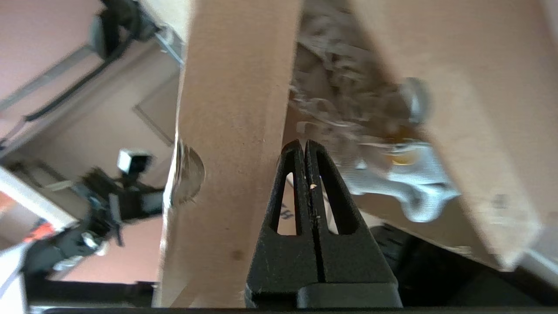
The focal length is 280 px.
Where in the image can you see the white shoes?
(392,174)

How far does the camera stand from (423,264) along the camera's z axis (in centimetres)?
40.9

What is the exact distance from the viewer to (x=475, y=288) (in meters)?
0.385

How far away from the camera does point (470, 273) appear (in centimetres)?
39.8

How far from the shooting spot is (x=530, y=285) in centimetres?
37.5

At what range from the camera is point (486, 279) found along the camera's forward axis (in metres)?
0.392

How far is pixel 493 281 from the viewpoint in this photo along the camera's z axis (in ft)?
1.270

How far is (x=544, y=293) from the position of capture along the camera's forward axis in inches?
14.41

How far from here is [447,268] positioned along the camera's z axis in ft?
1.319
